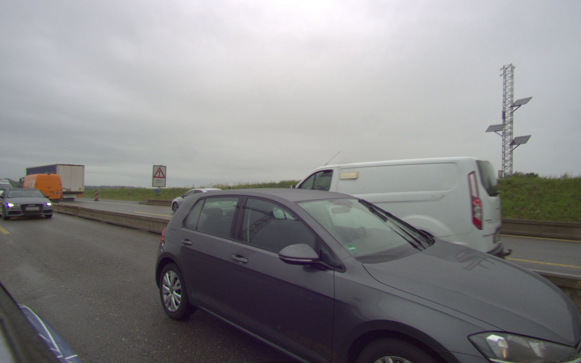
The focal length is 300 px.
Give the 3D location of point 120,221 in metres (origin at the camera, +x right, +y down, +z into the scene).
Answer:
(-6.47, 1.56, 11.83)

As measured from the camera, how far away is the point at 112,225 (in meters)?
12.2

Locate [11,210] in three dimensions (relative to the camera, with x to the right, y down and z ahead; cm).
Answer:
(-1236, 131, 1358)

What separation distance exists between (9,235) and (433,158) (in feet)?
40.7

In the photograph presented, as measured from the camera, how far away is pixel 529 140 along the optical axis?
13.7ft

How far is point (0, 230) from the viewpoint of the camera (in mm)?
10721

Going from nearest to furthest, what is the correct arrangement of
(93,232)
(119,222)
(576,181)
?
(576,181) < (93,232) < (119,222)

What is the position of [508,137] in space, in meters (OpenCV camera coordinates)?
(3.16, -0.59, 4.28)

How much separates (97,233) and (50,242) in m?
1.59

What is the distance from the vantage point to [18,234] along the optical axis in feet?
32.0

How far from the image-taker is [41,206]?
14402 millimetres

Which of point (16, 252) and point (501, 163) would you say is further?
point (16, 252)

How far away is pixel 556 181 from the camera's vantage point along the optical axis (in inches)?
156

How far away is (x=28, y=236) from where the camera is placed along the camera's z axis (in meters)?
9.44

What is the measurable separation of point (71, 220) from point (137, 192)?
3721 cm

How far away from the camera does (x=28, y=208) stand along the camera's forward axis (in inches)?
553

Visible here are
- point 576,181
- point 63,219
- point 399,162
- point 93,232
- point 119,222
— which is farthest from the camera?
point 63,219

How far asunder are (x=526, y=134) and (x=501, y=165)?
0.50 metres

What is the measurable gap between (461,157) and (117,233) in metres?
10.1

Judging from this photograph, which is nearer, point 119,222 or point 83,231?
point 83,231

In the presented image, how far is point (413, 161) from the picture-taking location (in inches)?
208

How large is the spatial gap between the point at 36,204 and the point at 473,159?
692 inches

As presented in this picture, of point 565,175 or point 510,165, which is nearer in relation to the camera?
point 565,175
